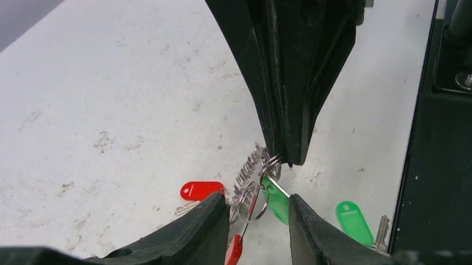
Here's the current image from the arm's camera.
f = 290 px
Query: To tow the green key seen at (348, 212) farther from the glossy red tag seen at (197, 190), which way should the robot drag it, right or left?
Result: right
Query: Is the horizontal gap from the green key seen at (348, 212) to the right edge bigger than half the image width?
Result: no
